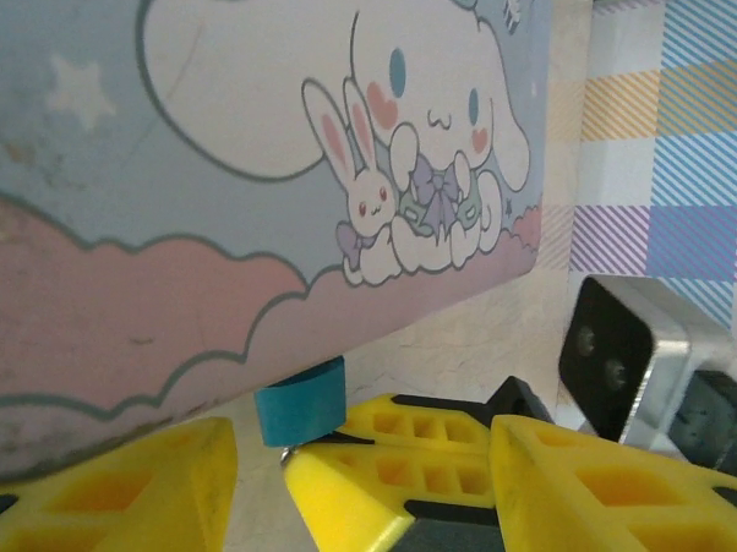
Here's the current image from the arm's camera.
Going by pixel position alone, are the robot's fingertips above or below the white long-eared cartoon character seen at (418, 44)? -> Below
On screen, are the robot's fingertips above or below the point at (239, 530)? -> Above
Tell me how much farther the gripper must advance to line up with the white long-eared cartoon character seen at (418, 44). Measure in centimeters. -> Roughly 3 centimeters
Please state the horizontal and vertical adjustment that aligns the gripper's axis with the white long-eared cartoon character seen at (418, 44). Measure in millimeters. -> Right 11 millimeters, up 69 millimeters
